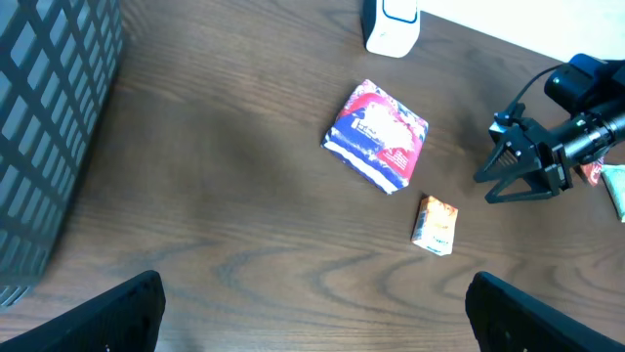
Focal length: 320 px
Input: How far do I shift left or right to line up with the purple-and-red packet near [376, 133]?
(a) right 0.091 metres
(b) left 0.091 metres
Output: (a) right 0.091 metres
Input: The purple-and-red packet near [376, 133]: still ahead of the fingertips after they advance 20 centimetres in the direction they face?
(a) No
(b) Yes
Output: (b) Yes
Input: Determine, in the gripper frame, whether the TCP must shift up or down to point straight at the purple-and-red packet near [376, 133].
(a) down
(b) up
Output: (a) down
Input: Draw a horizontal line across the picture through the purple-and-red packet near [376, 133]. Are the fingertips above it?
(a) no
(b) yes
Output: (a) no
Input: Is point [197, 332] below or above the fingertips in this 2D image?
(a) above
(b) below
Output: (b) below
